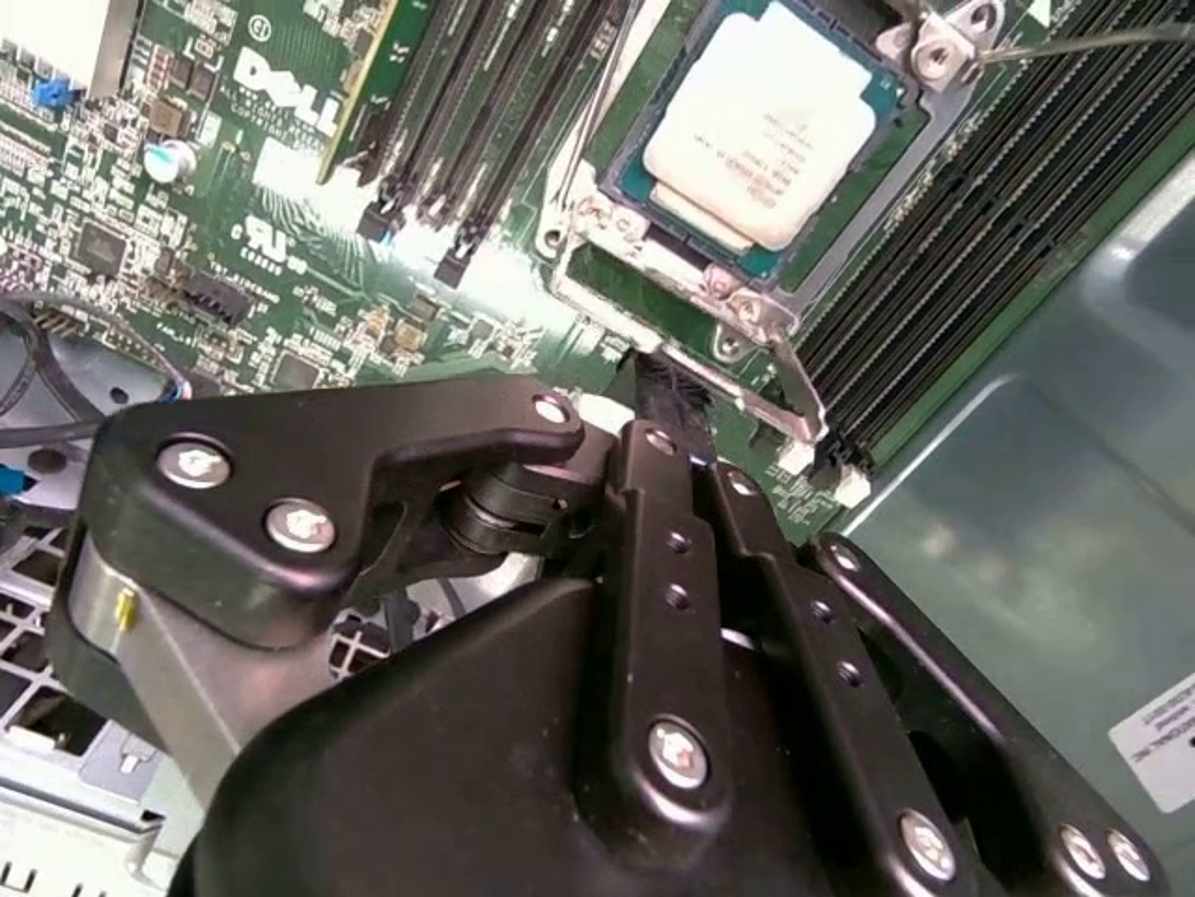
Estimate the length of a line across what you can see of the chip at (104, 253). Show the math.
Real span ≈ 1.2 cm
Edges: (79, 241), (122, 262)
Apparent span = √((122 − 79)² + (262 − 241)²) = 48 px
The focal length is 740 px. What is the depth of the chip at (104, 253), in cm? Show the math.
Depth = focal length × real span ÷ apparent span = 740 × 1.2 ÷ 48 = 18.5 cm
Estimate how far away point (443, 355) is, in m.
0.210
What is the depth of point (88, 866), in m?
0.201
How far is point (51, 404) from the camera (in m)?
0.217
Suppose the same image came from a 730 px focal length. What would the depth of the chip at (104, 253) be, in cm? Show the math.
Depth = focal length × real span ÷ apparent span = 730 × 1.2 ÷ 48 = 18.2 cm
